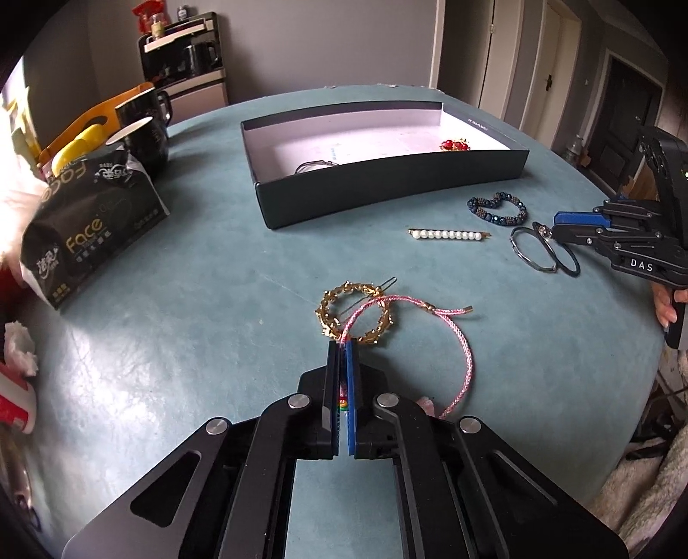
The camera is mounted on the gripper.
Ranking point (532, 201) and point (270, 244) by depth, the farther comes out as point (532, 201).
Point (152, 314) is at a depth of 14.4 centimeters.
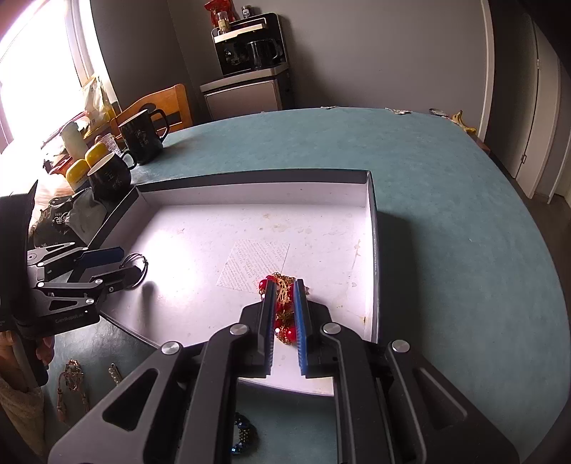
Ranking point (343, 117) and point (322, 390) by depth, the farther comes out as point (343, 117).
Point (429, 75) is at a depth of 80.4 centimeters.
